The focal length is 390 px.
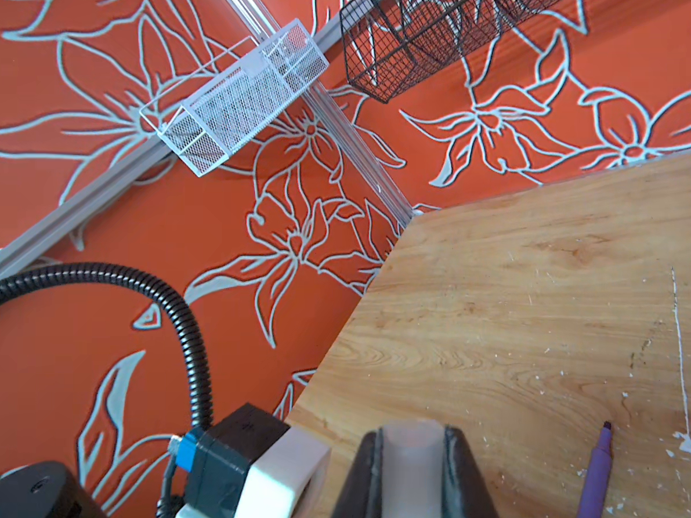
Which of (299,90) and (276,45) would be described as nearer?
(276,45)

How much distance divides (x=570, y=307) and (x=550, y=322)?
0.094ft

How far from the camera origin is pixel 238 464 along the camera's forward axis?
165 millimetres

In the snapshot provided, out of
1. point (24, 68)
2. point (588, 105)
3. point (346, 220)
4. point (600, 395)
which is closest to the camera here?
point (600, 395)

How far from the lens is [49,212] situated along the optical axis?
23.47 inches

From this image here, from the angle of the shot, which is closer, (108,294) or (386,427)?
(386,427)

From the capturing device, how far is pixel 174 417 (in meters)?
0.660

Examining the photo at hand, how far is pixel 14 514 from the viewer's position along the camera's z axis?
0.202m

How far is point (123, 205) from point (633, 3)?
741 millimetres

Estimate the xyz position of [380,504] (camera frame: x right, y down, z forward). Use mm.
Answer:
(8, 45, 80)

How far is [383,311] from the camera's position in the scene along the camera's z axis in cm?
70.8

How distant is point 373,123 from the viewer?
0.808m

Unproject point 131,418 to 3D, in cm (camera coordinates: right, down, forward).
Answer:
(-29.1, 20.7, 63.1)

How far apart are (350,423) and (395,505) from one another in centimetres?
51.4

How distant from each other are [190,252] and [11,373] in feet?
0.793

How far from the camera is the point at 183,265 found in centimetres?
67.9

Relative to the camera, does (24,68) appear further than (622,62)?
Yes

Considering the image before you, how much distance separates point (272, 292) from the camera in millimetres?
756

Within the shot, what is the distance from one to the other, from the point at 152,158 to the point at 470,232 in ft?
1.720

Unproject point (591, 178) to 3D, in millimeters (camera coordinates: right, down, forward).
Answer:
(381, -115, 540)

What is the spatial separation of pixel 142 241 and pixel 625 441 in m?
0.659

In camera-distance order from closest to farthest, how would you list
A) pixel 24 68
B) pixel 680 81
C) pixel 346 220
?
pixel 680 81 → pixel 24 68 → pixel 346 220

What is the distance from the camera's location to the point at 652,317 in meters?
0.344
